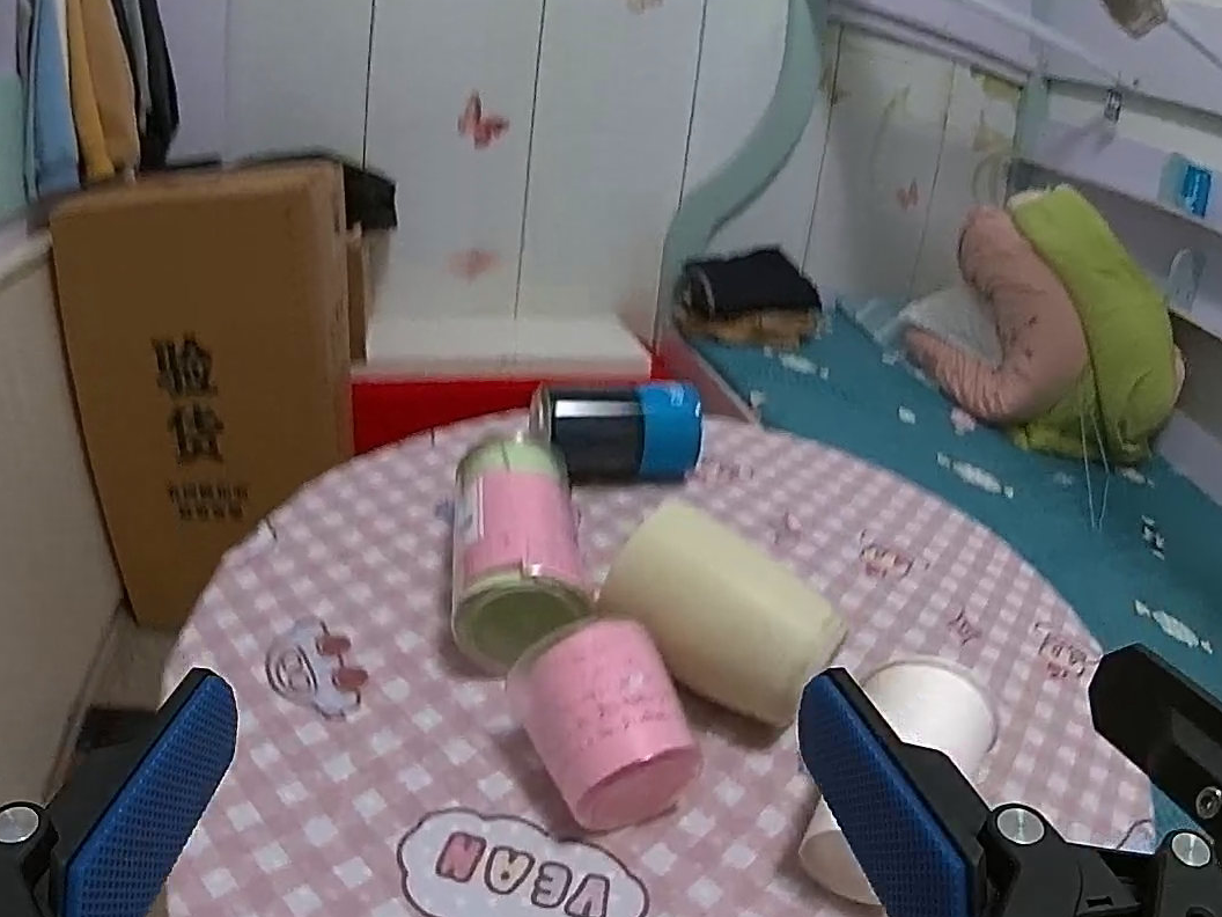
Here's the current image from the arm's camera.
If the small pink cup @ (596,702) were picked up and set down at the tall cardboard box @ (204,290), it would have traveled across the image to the left.
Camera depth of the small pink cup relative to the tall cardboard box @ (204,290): closer.
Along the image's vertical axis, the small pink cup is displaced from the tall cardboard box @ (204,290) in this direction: down.
